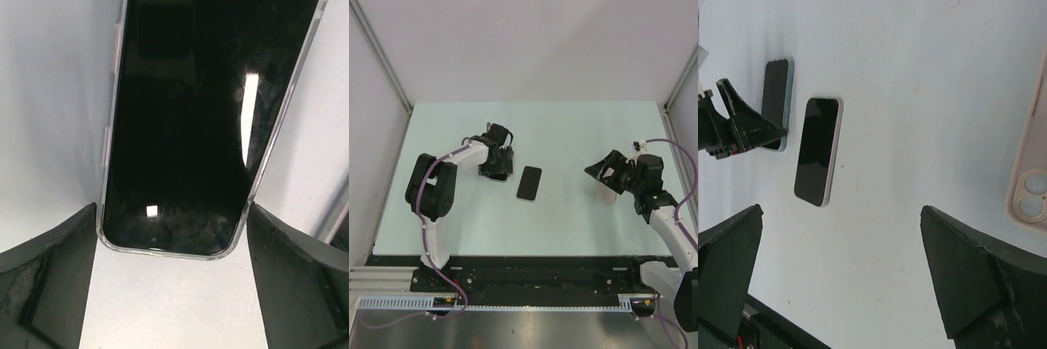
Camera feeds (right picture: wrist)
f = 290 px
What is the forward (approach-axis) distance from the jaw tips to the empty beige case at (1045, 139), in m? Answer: Around 0.071 m to go.
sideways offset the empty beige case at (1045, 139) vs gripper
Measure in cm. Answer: Something like 14.8 cm to the right.
